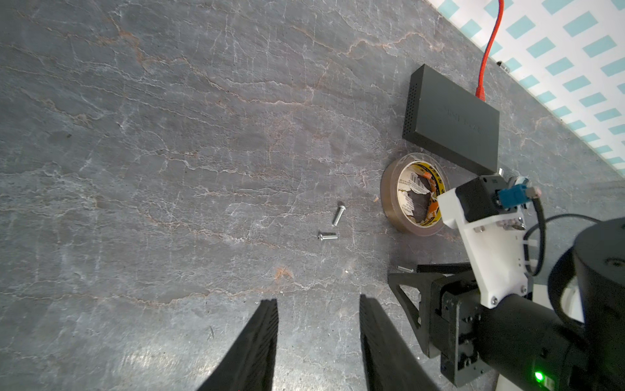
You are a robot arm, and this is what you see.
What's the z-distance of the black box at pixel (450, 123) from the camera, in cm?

30.4 cm

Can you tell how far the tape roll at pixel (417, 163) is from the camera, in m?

0.285 m

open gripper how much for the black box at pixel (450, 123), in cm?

10.7 cm

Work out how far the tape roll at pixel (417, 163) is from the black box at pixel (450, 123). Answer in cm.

8.0 cm

